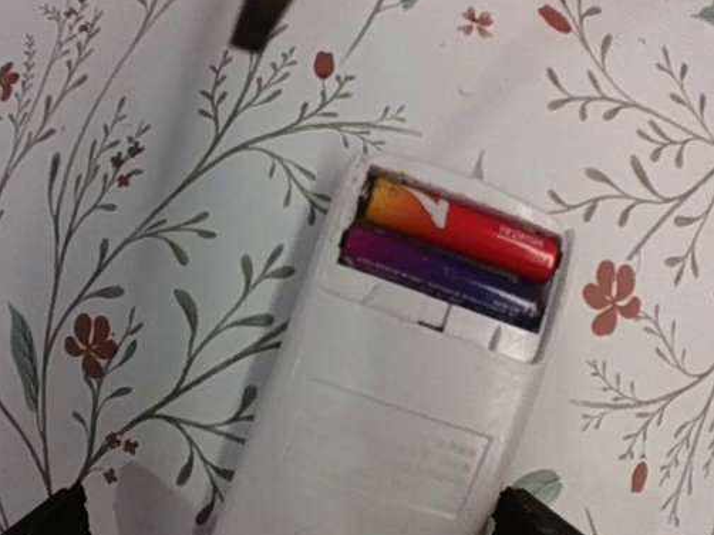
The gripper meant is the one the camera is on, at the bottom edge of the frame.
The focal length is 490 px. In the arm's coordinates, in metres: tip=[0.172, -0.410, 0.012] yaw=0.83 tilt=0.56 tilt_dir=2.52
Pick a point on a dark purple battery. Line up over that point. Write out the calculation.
Dark purple battery: at (387, 255)
Going straight down, the gripper lands at: (291, 522)
Error right in the image ≈ 0.019 m
Error up in the image ≈ 0.055 m
Image right, in the arm's axes = (cos(yaw), sin(yaw)) = (cos(0.83), sin(0.83)) = (0.675, 0.738)
Image up, in the arm's axes = (-sin(yaw), cos(yaw)) = (-0.738, 0.675)
Move = error right · image right + error up · image up = 0.019 · (0.675, 0.738) + 0.055 · (-0.738, 0.675) = (-0.028, 0.051) m
Target = tip + move = (0.172, -0.410) + (-0.028, 0.051) = (0.144, -0.359) m
Distance to move = √((-0.028)² + 0.051²) = 0.058 m
Lined up before the move (within 0.02 m)? 0.058 ≥ 0.02, so no
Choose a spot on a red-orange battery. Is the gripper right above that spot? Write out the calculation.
Red-orange battery: at (406, 211)
Going straight down, the gripper lands at: (291, 522)
Error right in the image ≈ 0.023 m
Error up in the image ≈ 0.065 m
Image right, in the arm's axes = (cos(yaw), sin(yaw)) = (cos(0.83), sin(0.83)) = (0.675, 0.738)
Image up, in the arm's axes = (-sin(yaw), cos(yaw)) = (-0.738, 0.675)
Move = error right · image right + error up · image up = 0.023 · (0.675, 0.738) + 0.065 · (-0.738, 0.675) = (-0.032, 0.061) m
Target = tip + move = (0.172, -0.410) + (-0.032, 0.061) = (0.140, -0.349) m
Distance to move = √((-0.032)² + 0.061²) = 0.069 m
Lined up (within 0.02 m)? 0.069 ≥ 0.02, so no
